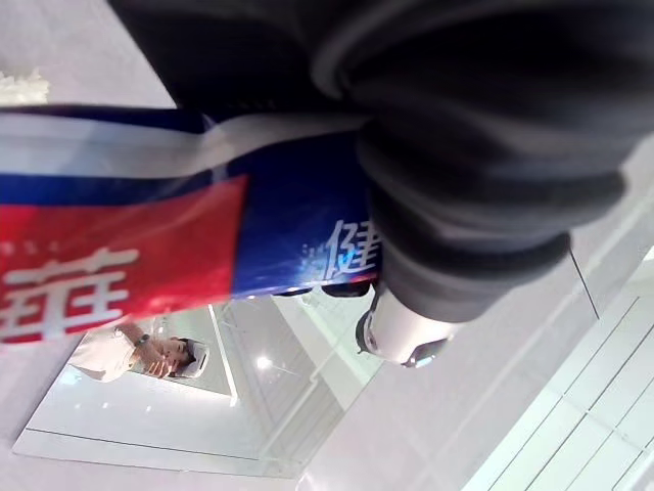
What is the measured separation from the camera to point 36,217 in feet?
0.16

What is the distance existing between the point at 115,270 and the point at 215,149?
1.18 inches

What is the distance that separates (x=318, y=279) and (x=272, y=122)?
0.131 ft

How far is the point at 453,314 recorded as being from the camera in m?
0.09

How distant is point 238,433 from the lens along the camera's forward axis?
707mm

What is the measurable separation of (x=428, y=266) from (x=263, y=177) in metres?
0.04

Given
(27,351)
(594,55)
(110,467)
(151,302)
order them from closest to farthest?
(594,55) < (151,302) < (27,351) < (110,467)

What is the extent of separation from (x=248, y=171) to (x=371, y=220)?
3.0cm

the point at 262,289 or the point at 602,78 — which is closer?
the point at 602,78

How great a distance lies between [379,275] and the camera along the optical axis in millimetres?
90

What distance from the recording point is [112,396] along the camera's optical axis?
0.50 metres

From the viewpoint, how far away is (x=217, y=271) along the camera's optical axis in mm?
69

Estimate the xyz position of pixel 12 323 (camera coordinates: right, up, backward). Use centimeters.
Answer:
(-5.7, -1.2, -5.4)

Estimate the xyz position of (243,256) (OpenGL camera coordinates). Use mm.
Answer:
(-21, 0, -70)

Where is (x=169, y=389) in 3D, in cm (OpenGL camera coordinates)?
(-30.5, -24.2, -56.7)

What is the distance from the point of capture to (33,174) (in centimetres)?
4.7

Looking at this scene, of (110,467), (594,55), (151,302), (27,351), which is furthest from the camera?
(110,467)

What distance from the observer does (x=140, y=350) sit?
0.50 meters

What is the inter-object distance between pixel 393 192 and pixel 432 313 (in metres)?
0.04

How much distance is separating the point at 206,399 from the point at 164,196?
0.68 meters

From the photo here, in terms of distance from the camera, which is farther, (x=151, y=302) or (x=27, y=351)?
(x=27, y=351)

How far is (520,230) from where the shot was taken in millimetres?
61

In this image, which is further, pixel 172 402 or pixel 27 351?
pixel 172 402
